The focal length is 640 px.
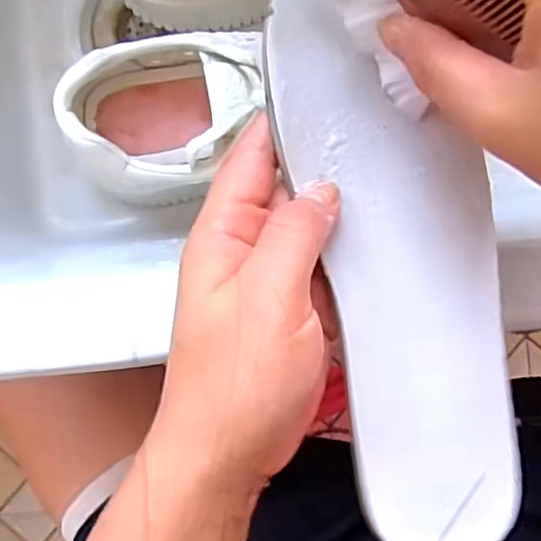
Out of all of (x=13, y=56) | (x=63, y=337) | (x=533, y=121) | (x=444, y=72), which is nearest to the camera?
(x=533, y=121)

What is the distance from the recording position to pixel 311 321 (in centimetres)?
20.9

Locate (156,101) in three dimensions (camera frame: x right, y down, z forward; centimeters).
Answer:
(-6.8, -10.1, 38.1)

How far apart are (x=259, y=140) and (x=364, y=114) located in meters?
0.042

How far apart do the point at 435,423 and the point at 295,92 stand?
135 mm

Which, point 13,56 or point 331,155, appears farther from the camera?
point 13,56

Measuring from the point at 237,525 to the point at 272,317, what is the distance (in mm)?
79

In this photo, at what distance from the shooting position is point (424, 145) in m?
0.241

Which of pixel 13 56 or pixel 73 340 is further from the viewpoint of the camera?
pixel 13 56

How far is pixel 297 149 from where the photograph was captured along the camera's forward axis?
235mm

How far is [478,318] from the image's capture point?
24.1 centimetres

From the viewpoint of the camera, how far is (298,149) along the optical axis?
0.235 metres

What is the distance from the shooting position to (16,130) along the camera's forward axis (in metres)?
0.428

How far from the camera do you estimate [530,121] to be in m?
0.172

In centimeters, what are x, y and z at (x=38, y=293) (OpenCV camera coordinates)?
(-13.0, 1.3, 37.0)

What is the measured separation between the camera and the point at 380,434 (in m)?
0.243

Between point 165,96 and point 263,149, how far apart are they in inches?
6.71

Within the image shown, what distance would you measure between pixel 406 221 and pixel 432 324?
0.040 m

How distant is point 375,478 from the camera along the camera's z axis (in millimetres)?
242

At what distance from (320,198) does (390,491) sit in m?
0.113

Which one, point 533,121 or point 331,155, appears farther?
point 331,155

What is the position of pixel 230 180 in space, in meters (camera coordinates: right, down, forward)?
(-0.014, -0.032, 0.229)

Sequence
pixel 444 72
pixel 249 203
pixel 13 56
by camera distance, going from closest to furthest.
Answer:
pixel 444 72 → pixel 249 203 → pixel 13 56
